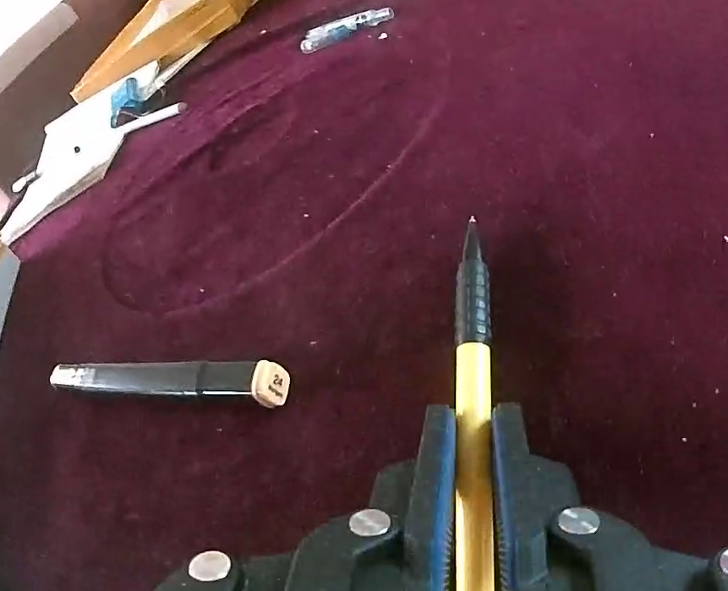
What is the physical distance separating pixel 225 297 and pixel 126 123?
0.967 feet

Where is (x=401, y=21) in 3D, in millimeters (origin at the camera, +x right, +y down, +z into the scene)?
(17, -170, 293)

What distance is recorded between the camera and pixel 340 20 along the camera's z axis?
0.327m

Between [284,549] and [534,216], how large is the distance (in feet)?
0.419

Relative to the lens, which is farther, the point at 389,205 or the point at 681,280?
the point at 389,205

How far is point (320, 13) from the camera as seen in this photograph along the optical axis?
36.1cm

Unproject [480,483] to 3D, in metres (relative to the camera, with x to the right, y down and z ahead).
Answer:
(0.024, 0.041, 0.106)

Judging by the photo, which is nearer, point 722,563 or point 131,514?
point 722,563

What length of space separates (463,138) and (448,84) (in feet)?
0.148

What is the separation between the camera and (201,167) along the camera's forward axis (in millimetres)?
292

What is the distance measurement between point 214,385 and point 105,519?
0.263 ft

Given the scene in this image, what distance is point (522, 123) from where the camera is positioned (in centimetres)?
18.8

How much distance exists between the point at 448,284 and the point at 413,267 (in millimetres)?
16

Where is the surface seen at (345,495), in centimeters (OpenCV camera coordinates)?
(-0.7, 5.4, 13.6)

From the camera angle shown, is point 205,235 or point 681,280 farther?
point 205,235

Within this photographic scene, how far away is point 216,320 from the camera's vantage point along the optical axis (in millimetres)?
204

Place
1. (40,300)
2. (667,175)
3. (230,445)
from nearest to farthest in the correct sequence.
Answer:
(667,175)
(230,445)
(40,300)

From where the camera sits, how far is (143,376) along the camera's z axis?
185 mm

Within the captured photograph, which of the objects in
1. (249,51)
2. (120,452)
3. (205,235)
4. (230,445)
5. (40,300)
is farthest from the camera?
(249,51)

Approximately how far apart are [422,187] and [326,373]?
79 mm

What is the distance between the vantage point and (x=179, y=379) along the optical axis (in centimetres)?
17.3

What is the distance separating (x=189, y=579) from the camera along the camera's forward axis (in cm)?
6.9

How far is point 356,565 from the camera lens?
72 mm
